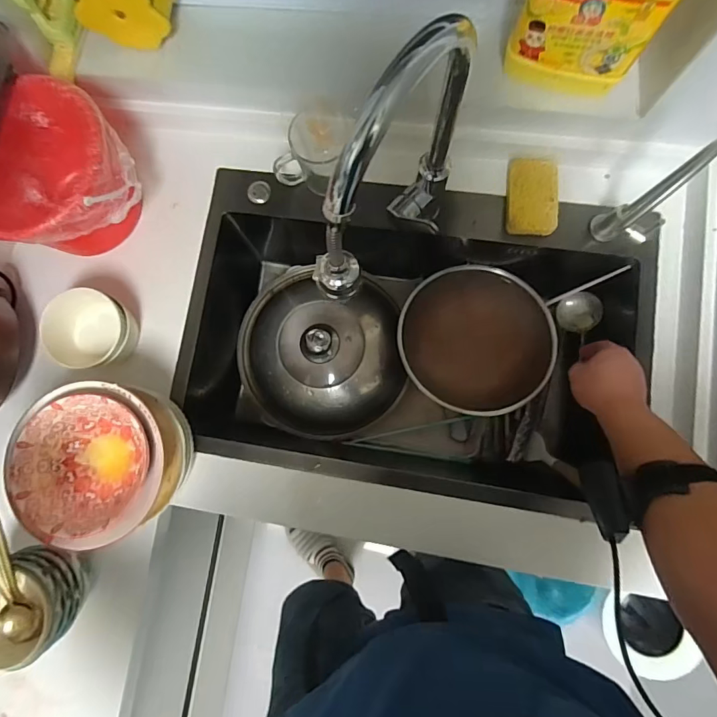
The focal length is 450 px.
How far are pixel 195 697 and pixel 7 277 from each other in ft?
3.257

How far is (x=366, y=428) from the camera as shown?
2.682 feet

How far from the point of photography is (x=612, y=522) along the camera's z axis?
457mm

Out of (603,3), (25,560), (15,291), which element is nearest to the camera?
(603,3)

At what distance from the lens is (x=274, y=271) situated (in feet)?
2.914

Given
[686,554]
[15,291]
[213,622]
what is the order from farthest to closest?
[213,622]
[15,291]
[686,554]

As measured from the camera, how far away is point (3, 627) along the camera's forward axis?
21.23 inches

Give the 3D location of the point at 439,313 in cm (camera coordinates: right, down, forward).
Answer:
(15.9, -9.1, 89.3)

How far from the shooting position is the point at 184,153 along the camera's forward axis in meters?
0.699

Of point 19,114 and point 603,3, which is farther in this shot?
point 19,114

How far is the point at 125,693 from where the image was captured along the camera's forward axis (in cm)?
63.3

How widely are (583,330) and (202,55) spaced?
755 millimetres

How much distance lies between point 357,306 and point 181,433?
0.395m

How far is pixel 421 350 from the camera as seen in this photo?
2.956 feet

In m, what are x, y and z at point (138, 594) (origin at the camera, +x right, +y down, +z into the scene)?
(-0.321, 0.342, 0.644)

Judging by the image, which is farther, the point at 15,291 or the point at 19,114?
the point at 15,291

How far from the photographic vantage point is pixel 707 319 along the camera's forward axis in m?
0.608

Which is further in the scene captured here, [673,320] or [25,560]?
[673,320]

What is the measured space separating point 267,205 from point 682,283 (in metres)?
0.626

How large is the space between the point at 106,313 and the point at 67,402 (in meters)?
0.194

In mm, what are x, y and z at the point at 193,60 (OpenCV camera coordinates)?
(-253, -456, 652)

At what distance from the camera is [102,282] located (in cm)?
67.9

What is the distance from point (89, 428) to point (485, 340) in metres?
0.693
